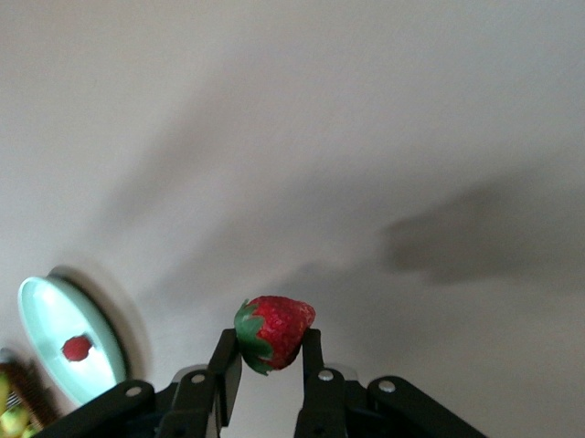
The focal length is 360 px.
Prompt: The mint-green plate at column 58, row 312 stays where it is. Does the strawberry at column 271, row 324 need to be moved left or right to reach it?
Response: left

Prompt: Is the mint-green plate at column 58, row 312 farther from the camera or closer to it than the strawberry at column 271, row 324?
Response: farther

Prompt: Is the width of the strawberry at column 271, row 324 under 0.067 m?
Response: yes

